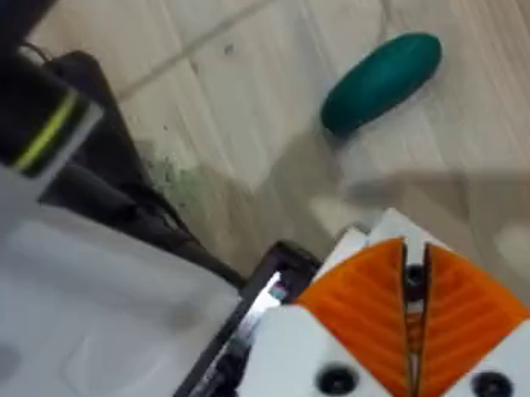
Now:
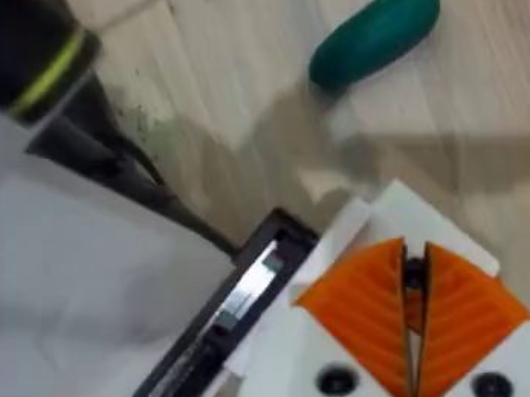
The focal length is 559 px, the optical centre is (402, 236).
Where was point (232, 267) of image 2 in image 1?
[240, 299]
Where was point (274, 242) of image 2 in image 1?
[278, 272]
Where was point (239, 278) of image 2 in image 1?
[247, 309]
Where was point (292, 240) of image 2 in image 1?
[295, 269]
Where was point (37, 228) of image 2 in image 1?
[50, 266]
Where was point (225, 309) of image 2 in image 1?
[234, 338]
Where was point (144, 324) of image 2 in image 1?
[154, 354]
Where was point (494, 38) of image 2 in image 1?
[496, 76]
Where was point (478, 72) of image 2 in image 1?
[483, 108]
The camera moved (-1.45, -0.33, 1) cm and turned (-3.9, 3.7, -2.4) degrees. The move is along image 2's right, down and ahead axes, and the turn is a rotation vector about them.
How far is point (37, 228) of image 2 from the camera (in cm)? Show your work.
In image 1: (50, 266)
Lens distortion: small
With the camera's turn undone = (50, 266) rotated by (3.9, -3.7, 2.4) degrees = (-3, 212)
Shift in x = -3 - 37 = -40 px
Pixels from centre = -3 - 402 = -405 px
Depth = (focal length * move right - pixels from centre * move ahead) / shift = (559 * (-1.45) - (-405) * 1) / (-40) = (-810.55 - (-405)) / (-40) = -405.55 / (-40) = 10.1 cm
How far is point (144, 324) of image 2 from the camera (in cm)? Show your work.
In image 1: (154, 354)
Lens distortion: small
With the camera's turn undone = (154, 354) rotated by (3.9, -3.7, 2.4) degrees = (109, 306)
Shift in x = 109 - 144 = -35 px
Pixels from centre = 109 - 402 = -293 px
Depth = (focal length * move right - pixels from centre * move ahead) / shift = (559 * (-1.45) - (-293) * 1) / (-35) = (-810.55 - (-293)) / (-35) = -517.55 / (-35) = 14.8 cm
